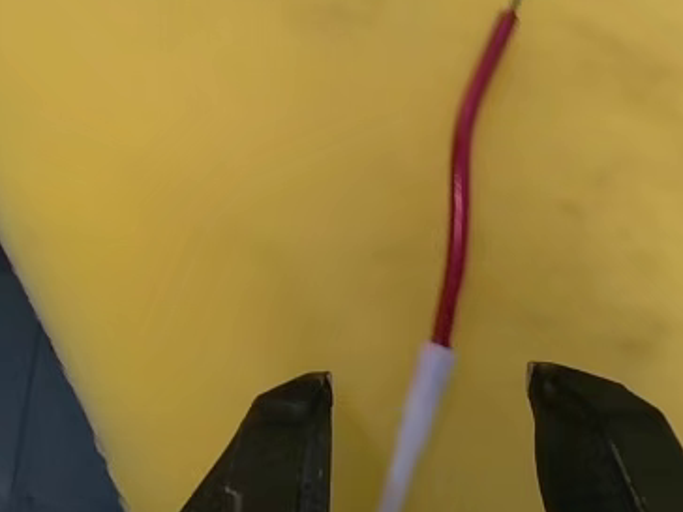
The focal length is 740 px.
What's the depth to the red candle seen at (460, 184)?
11.3 centimetres.
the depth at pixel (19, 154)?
11.0 centimetres.
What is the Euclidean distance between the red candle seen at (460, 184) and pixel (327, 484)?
5.1 centimetres.
